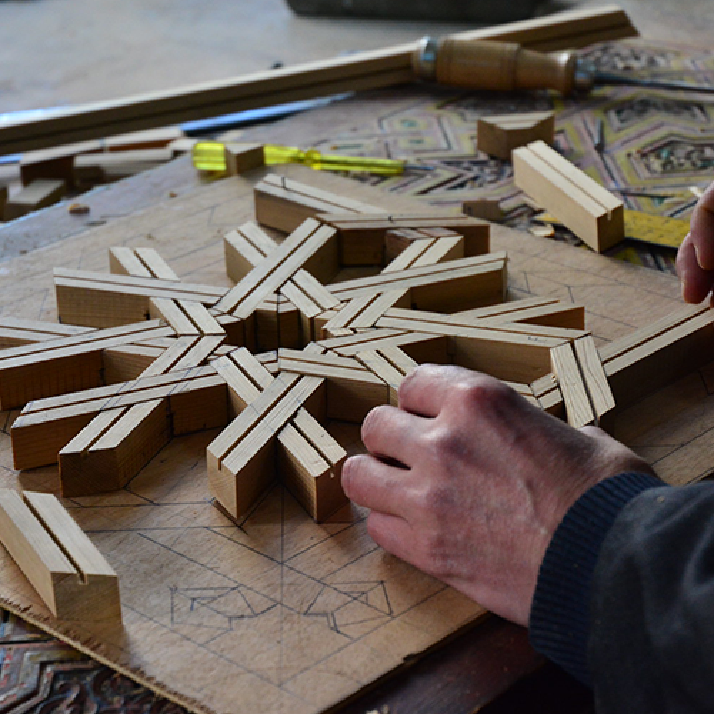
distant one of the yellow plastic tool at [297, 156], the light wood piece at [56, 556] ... yellow plastic tool
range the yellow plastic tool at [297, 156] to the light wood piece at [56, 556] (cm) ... 58.5
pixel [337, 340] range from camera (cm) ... 86.7
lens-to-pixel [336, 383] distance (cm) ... 82.4
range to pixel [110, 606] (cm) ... 68.2
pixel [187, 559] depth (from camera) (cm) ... 72.2
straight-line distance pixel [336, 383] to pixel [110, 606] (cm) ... 20.3
